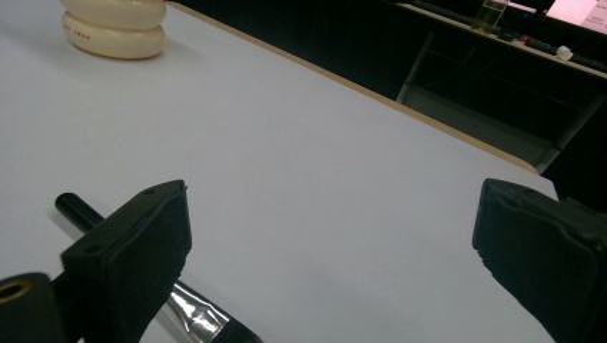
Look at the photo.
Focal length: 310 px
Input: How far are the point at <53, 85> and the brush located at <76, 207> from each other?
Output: 0.172 m.
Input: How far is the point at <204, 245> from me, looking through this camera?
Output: 0.180 m.
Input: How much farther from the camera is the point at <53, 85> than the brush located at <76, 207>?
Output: 0.106 m.
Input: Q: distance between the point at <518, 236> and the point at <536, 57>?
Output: 1.253 m.
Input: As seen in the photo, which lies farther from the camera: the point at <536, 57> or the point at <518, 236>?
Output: The point at <536, 57>.
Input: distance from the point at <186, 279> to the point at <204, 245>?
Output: 0.024 m.
